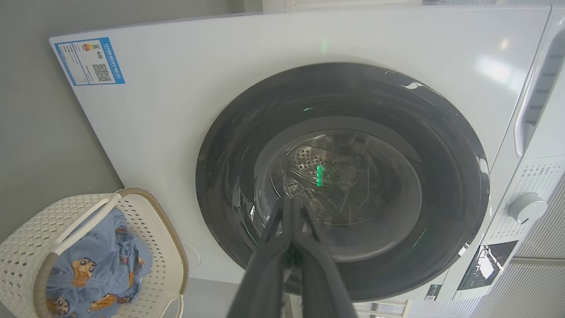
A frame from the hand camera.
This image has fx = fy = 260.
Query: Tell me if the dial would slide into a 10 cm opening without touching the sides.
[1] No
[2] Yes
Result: 2
